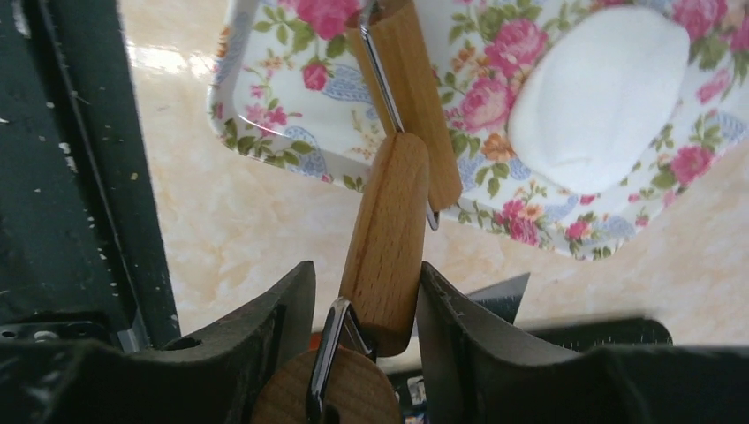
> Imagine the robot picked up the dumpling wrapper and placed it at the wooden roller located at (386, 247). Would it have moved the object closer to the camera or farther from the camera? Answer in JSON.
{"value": "closer"}
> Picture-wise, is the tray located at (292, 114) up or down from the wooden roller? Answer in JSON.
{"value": "up"}
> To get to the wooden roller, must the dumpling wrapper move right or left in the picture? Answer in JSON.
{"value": "left"}
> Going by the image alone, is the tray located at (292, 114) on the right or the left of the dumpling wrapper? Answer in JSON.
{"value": "left"}
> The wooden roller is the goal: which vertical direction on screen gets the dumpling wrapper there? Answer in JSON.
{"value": "down"}
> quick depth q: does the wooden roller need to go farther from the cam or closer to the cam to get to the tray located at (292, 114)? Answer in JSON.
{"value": "farther"}
